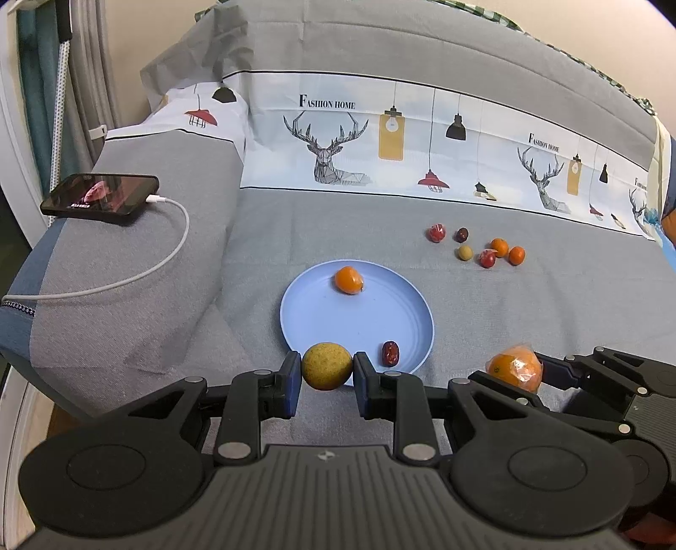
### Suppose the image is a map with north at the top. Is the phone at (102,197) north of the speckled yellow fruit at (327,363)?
Yes

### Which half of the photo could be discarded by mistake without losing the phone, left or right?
Right

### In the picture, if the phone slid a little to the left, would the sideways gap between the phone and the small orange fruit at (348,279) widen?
Yes

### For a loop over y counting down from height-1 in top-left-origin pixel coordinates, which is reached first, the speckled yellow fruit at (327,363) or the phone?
The speckled yellow fruit

